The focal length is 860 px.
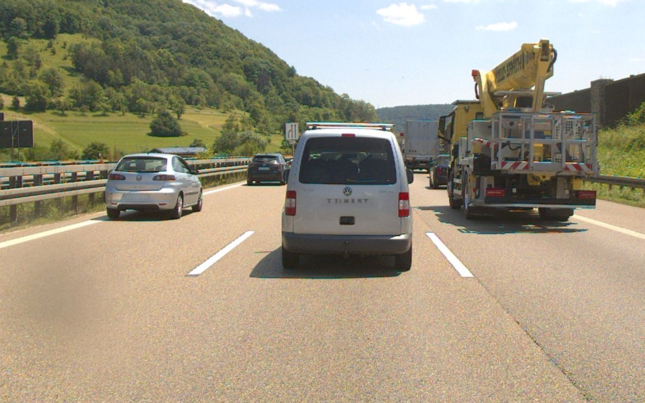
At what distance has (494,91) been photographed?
23.5 m

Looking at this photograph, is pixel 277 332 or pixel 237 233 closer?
pixel 277 332

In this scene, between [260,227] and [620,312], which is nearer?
[620,312]

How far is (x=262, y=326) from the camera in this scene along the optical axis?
25.2ft

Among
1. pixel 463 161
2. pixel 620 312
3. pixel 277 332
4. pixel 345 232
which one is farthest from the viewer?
pixel 463 161

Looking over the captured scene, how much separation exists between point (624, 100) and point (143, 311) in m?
47.1

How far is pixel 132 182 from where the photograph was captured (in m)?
19.1

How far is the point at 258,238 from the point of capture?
15.5m

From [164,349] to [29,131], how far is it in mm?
65473

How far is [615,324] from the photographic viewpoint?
25.6ft

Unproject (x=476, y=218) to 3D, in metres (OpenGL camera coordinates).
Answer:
(3.59, -0.39, -19.94)

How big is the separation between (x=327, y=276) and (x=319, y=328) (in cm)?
331

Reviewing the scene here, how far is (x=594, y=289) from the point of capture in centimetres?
970

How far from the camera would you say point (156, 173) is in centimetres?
1912

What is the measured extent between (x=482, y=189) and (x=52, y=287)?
11.4m

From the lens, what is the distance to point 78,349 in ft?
22.7

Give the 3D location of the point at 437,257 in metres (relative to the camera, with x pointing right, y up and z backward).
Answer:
(1.68, -0.78, -12.63)

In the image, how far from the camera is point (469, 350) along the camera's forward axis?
6774 millimetres

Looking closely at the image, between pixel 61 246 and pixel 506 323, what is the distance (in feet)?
28.9

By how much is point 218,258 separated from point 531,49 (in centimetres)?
876

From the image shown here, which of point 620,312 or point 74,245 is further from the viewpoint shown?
point 74,245

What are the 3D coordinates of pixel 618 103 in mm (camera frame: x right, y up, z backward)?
(18129, 5705, -51717)

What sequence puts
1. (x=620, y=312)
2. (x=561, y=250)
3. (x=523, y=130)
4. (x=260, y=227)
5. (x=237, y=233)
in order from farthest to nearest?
1. (x=523, y=130)
2. (x=260, y=227)
3. (x=237, y=233)
4. (x=561, y=250)
5. (x=620, y=312)
